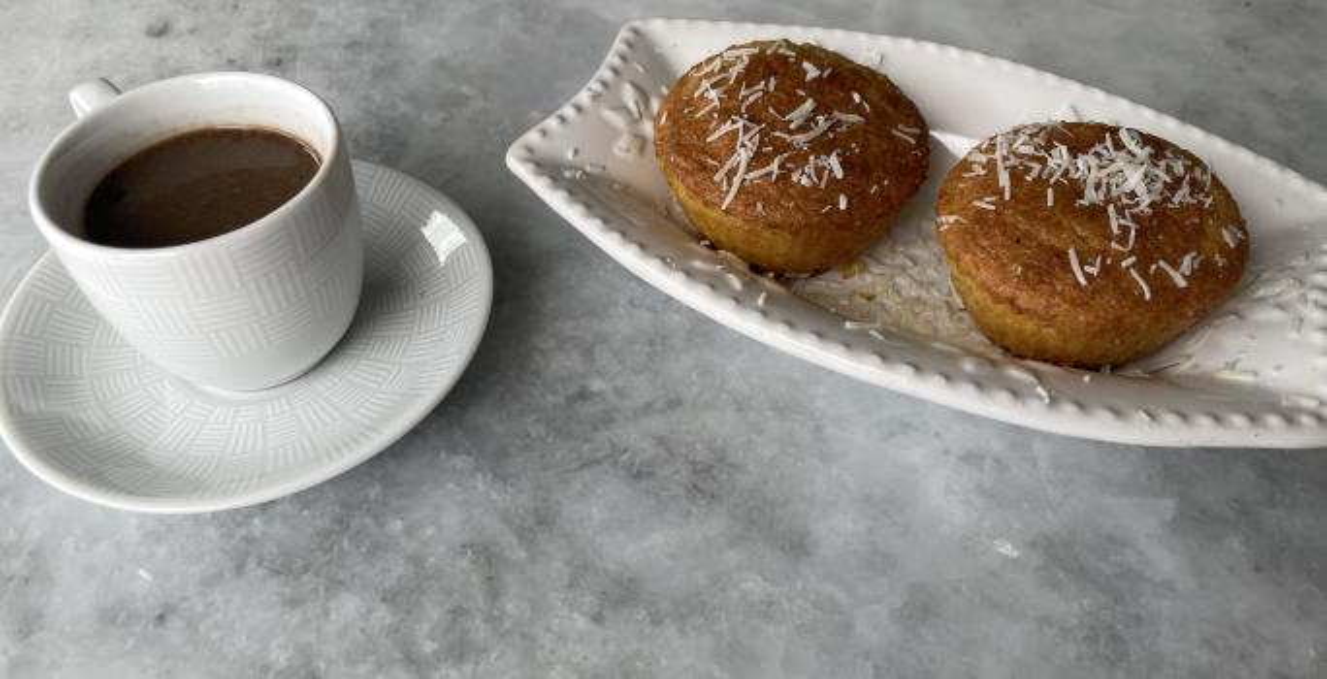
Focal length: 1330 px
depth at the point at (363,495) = 12.1 in.
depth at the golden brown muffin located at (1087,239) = 12.7 in.
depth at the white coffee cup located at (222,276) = 11.0 in.
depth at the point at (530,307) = 13.9 in.
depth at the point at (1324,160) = 15.9 in.
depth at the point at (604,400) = 13.0 in.
